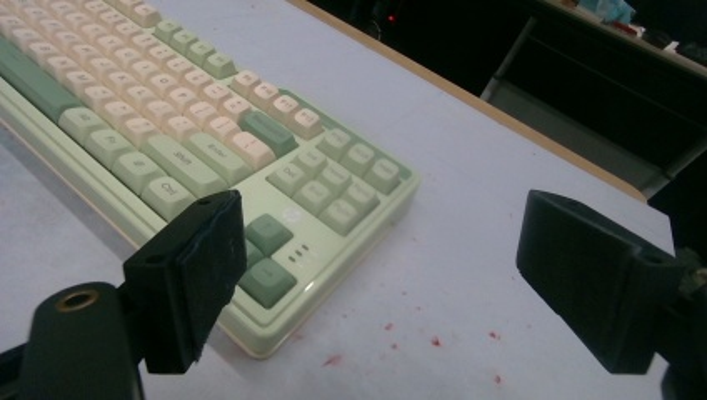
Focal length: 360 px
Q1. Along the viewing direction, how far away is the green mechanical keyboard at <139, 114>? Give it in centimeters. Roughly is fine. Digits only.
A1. 21

